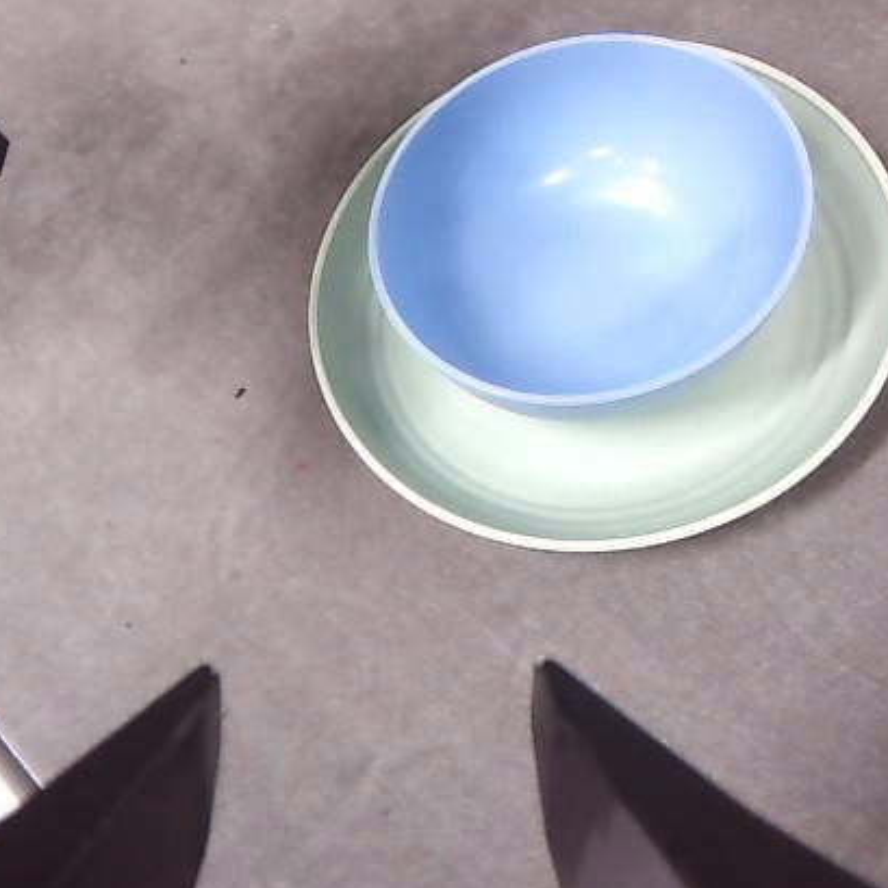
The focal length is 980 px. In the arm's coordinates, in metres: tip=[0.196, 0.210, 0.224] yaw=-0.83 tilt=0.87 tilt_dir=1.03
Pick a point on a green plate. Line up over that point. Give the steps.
Green plate: pixel (654, 470)
Spot straight below the gripper: (577, 840)
Error right in the picture ≈ 0.035 m
Error up in the picture ≈ 0.113 m
Picture right, in the arm's axes = (cos(yaw), sin(yaw)) = (cos(-0.83), sin(-0.83)) = (0.675, -0.738)
Picture up, in the arm's axes = (-sin(yaw), cos(yaw)) = (0.738, 0.675)
Move = error right × picture right + error up × picture up = 0.035 × (0.675, -0.738) + 0.113 × (0.738, 0.675) = (0.107, 0.050) m
Target = tip + move = (0.196, 0.210) + (0.107, 0.050) = (0.303, 0.260) m
Distance to move = √(0.107² + 0.050²) = 0.118 m
Lined up already (within 0.02 m)? 0.118 ≥ 0.02, so no
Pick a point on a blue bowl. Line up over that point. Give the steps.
Blue bowl: pixel (593, 216)
Spot straight below the gripper: (577, 840)
Error right in the picture ≈ 0.025 m
Error up in the picture ≈ 0.213 m
Picture right, in the arm's axes = (cos(yaw), sin(yaw)) = (cos(-0.83), sin(-0.83)) = (0.675, -0.738)
Picture up, in the arm's axes = (-sin(yaw), cos(yaw)) = (0.738, 0.675)
Move = error right × picture right + error up × picture up = 0.025 × (0.675, -0.738) + 0.213 × (0.738, 0.675) = (0.174, 0.125) m
Target = tip + move = (0.196, 0.210) + (0.174, 0.125) = (0.370, 0.335) m
Distance to move = √(0.174² + 0.125²) = 0.214 m
Lined up already (within 0.02 m)? 0.214 ≥ 0.02, so no
